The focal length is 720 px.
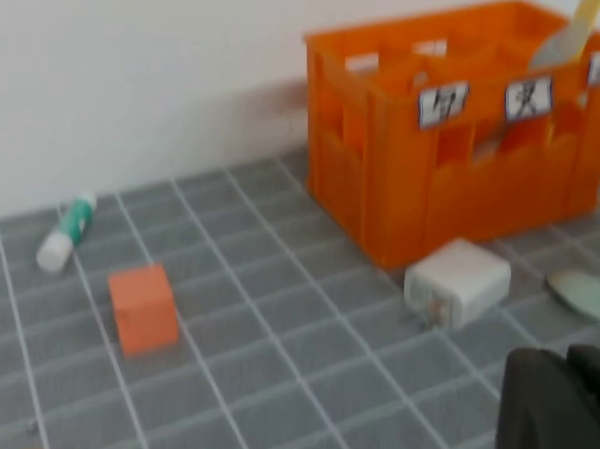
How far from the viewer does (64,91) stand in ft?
1.854

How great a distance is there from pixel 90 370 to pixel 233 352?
0.089 meters

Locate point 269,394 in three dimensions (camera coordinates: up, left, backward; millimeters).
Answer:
(-101, 18, -431)

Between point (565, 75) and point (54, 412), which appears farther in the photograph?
point (565, 75)

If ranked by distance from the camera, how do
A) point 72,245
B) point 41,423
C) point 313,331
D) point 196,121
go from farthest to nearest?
point 196,121 > point 72,245 > point 313,331 > point 41,423

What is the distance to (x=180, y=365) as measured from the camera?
1.480ft

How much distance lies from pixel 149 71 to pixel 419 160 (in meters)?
0.238

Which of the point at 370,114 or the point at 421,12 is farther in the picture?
the point at 421,12

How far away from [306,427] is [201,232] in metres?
0.211

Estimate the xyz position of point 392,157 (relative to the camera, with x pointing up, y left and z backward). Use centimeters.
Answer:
(4.4, -6.1, -47.9)

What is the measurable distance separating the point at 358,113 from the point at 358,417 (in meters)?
0.204

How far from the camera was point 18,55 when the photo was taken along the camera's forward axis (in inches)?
21.15

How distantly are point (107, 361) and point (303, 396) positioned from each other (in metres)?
0.126

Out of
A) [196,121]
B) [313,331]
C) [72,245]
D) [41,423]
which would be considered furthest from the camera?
[196,121]

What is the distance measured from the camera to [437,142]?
0.482 m

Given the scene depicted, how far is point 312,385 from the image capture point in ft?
1.432

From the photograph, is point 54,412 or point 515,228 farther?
point 515,228

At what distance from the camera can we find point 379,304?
49.9cm

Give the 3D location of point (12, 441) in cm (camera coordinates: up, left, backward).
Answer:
(-12.1, 16.0, -40.4)

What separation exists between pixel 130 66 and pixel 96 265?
163mm

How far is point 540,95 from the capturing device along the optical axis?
1.629 feet

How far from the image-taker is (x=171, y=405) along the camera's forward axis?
42.5 cm

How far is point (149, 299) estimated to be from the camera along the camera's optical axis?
17.60 inches
